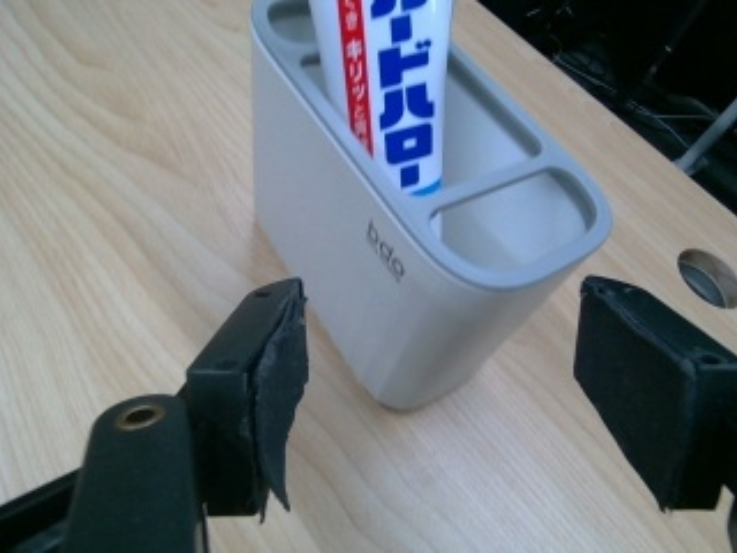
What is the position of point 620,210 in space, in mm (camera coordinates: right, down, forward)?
(183, -48, 351)

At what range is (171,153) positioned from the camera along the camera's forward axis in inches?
11.51

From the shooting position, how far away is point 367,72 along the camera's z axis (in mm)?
164

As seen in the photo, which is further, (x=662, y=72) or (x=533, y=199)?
(x=662, y=72)

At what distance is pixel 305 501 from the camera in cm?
20.4

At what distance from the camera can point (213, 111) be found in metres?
0.32

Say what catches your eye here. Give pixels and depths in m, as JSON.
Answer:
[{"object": "tube", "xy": [392, 79], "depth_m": 0.165}, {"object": "holder", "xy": [376, 263], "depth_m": 0.169}]

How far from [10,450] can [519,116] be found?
228mm

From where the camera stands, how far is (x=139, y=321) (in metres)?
0.23

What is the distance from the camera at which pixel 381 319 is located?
183 mm

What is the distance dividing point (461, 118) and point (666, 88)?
209.9 cm

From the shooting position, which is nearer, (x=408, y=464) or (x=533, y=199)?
(x=533, y=199)

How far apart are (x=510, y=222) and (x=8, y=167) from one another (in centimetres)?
25.1

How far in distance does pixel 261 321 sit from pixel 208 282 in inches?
7.07

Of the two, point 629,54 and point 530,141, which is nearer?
point 530,141

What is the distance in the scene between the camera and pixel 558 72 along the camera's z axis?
439mm

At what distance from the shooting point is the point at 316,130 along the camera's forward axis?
0.17 meters

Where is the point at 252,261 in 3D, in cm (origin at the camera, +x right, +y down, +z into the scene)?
(-5.9, -0.8, 26.2)
